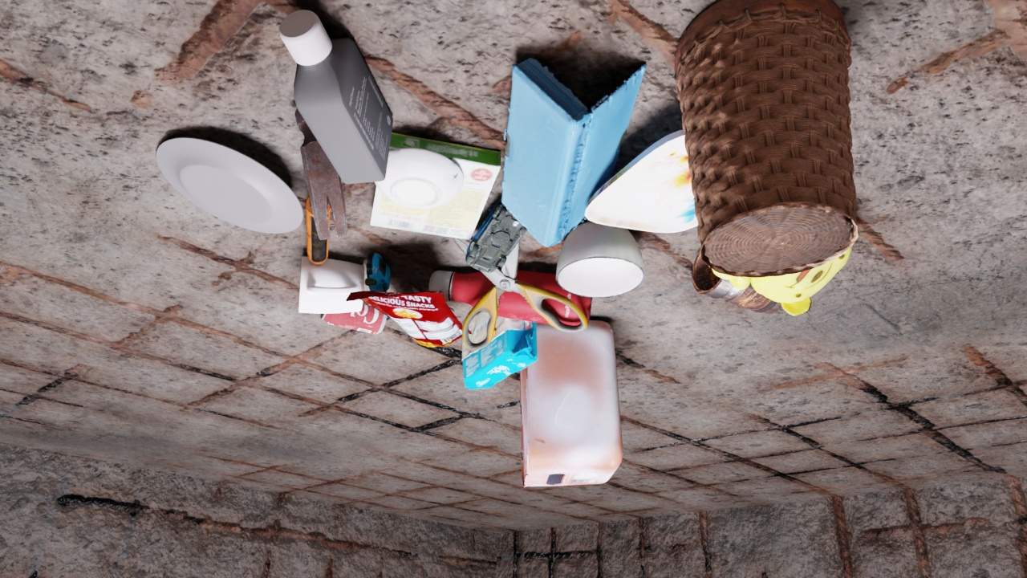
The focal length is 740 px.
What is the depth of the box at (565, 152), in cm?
78.8
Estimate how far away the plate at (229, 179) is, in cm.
87.9
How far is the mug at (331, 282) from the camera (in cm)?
105.1
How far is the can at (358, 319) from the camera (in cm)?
118.0
